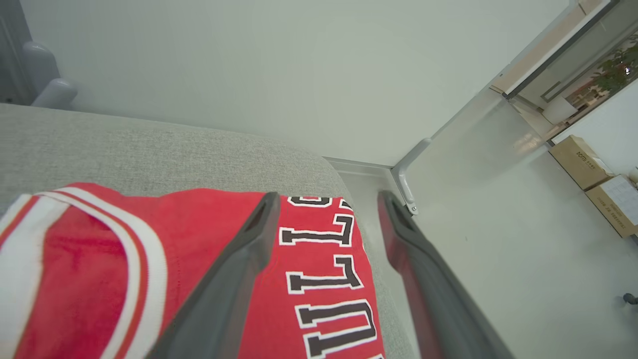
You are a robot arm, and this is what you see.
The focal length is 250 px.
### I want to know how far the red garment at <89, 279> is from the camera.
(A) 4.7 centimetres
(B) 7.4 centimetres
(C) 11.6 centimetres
C

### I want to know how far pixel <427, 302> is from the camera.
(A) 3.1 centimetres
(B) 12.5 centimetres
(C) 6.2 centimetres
C

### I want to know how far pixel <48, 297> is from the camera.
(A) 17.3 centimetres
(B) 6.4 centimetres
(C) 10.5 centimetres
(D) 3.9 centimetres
C

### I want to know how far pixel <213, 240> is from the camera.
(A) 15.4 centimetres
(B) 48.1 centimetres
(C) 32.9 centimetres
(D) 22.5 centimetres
A

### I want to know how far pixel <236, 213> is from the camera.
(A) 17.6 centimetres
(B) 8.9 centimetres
A

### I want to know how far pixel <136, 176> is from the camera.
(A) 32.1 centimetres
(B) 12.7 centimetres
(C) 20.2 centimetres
C

